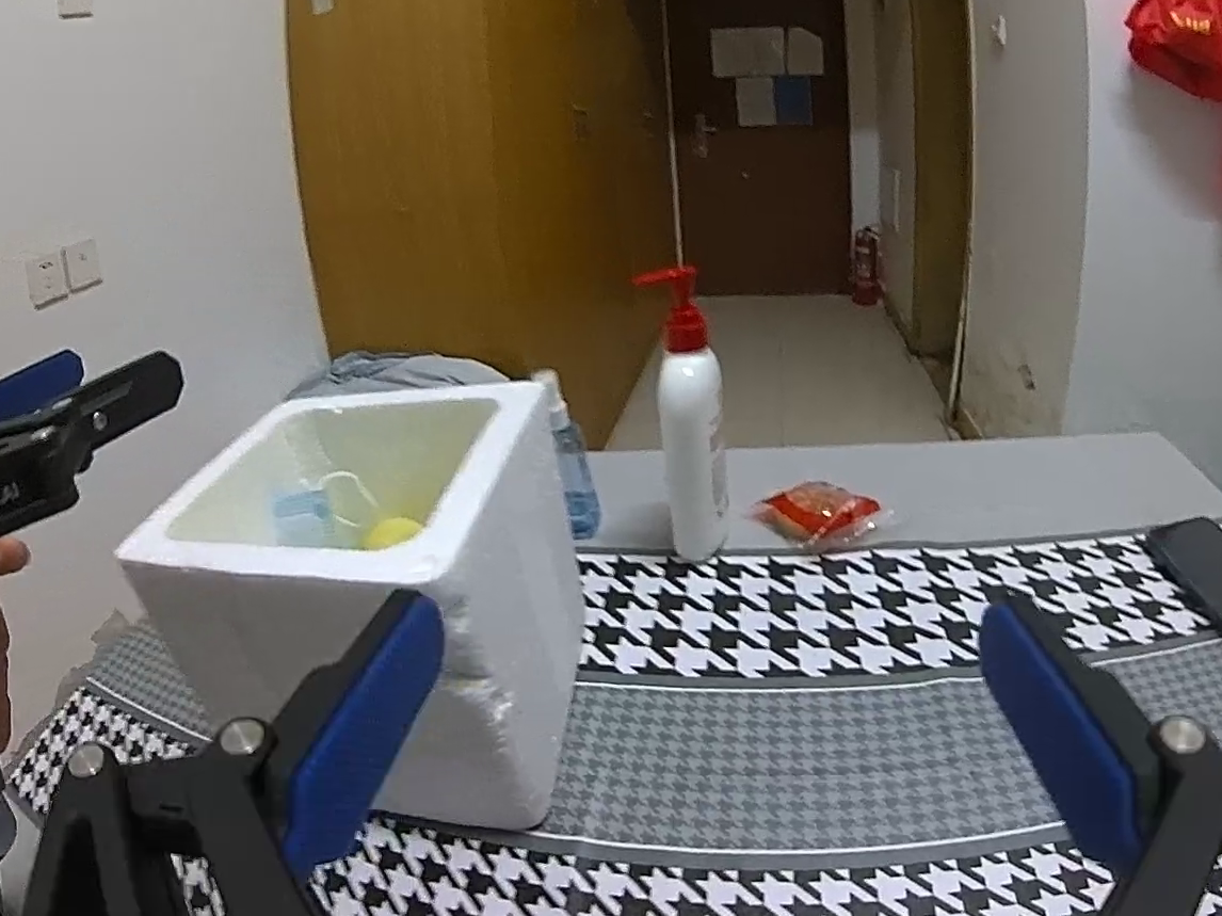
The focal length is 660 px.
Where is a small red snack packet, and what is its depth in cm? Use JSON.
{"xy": [817, 513], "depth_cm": 45.9}
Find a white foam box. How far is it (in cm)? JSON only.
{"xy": [248, 609], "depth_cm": 19.5}
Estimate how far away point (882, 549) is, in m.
0.446
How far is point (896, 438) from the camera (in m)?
2.228
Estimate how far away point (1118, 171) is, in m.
1.100
